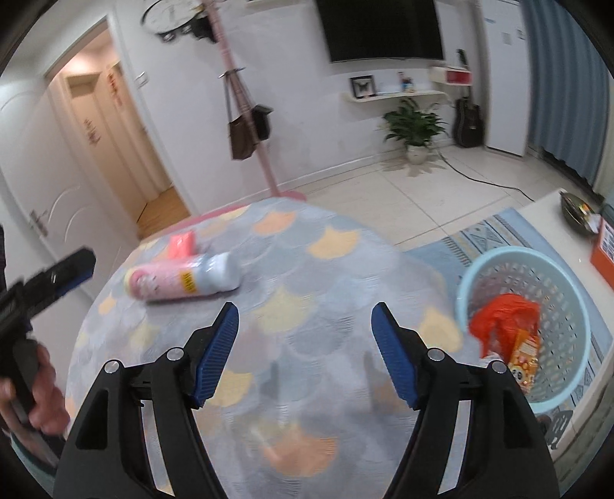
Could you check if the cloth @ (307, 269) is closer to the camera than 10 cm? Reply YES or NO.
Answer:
NO
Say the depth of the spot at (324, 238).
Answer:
About 27.4 cm
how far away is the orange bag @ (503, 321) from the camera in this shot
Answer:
About 26.7 cm
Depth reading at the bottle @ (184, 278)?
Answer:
About 22.9 cm
